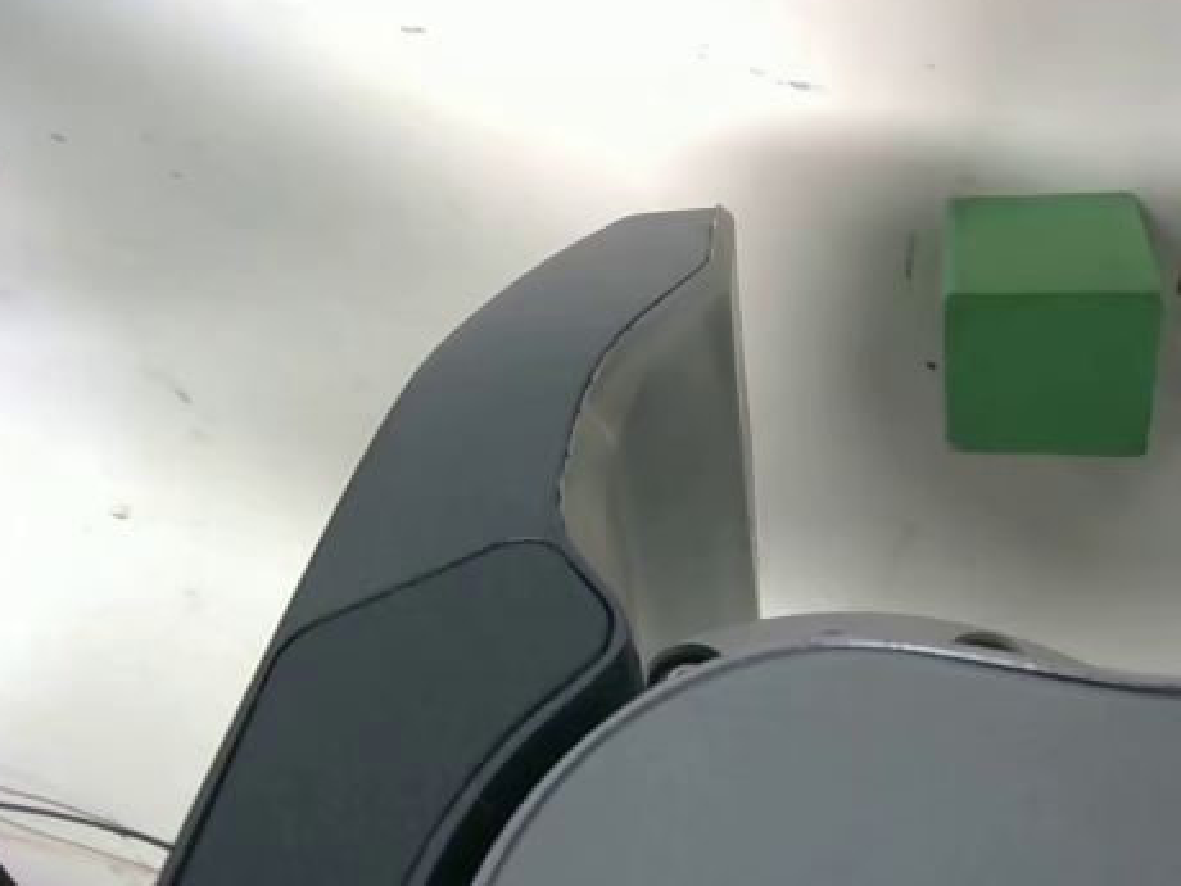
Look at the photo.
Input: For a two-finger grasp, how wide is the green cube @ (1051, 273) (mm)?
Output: 39
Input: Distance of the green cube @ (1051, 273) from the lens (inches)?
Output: 7.5
